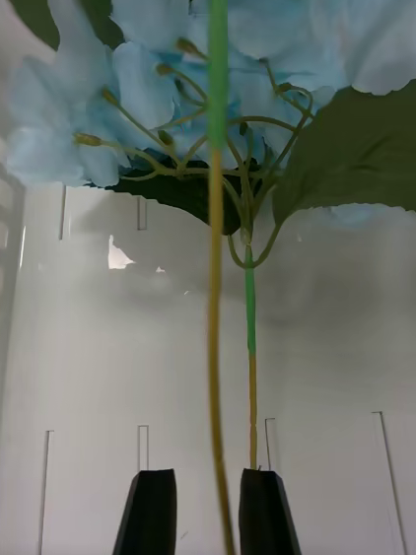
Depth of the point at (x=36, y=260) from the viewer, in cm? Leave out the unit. 21.9
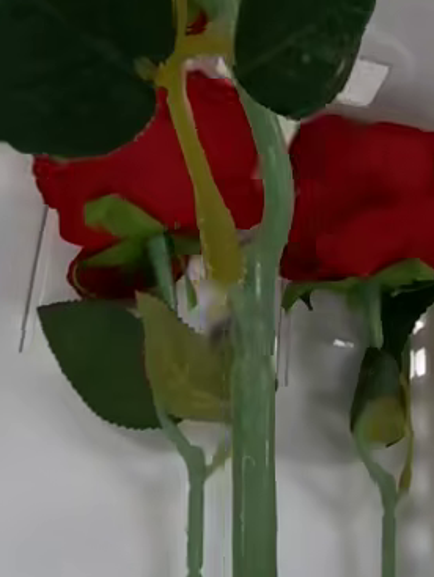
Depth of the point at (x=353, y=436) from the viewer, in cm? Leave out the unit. 24.7
